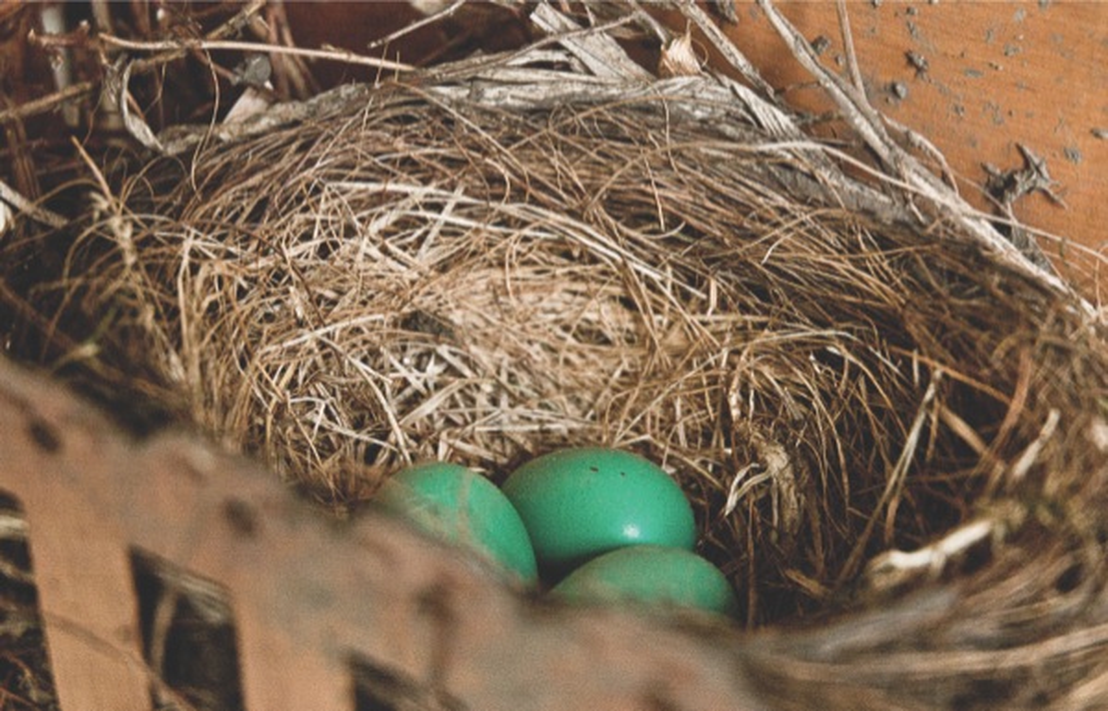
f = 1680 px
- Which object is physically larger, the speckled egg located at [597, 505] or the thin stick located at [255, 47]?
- The thin stick.
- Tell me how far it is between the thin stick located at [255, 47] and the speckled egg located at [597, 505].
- Looks like 9.5 cm.
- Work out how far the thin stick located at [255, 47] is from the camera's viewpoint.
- It's roughly 27.7 cm from the lens.
